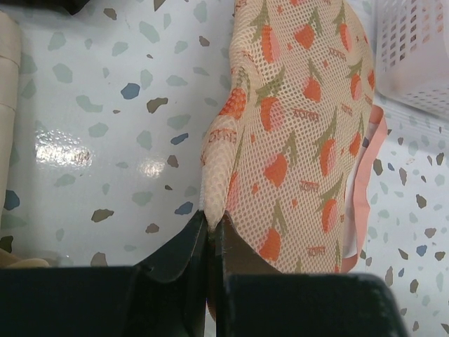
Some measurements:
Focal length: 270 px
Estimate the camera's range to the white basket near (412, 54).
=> 25.2 cm
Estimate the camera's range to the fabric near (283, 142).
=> 20.1 cm
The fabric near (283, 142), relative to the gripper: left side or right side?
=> Right
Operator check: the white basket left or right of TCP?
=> Right
